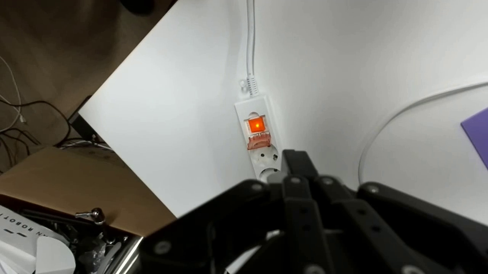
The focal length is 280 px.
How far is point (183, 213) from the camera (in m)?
0.518
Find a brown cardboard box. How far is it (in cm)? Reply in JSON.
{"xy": [70, 183], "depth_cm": 100.0}
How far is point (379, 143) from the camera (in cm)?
41.6
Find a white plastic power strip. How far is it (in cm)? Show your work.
Pixel: (263, 145)
Edge pixels: (245, 143), (277, 134)
Apparent size = √((277 - 245)² + (143 - 134)²) = 33 px
Physical size ≈ 4.9 cm
Distance from the camera = focal length × physical size / apparent size = 280 × 4.9 / 33 = 41.6 cm
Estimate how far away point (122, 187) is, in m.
1.031
